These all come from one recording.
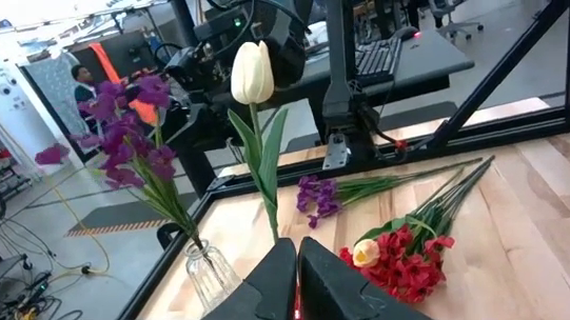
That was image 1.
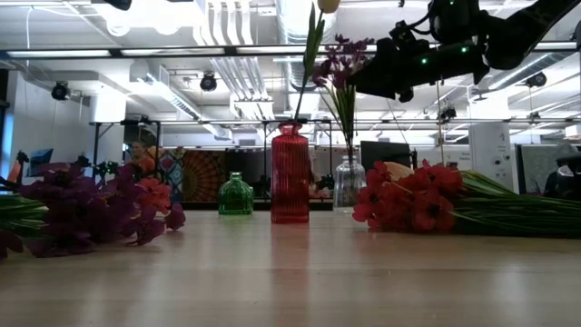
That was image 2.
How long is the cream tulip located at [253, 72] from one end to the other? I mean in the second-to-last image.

0.046m

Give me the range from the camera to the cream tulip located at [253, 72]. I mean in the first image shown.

0.252m

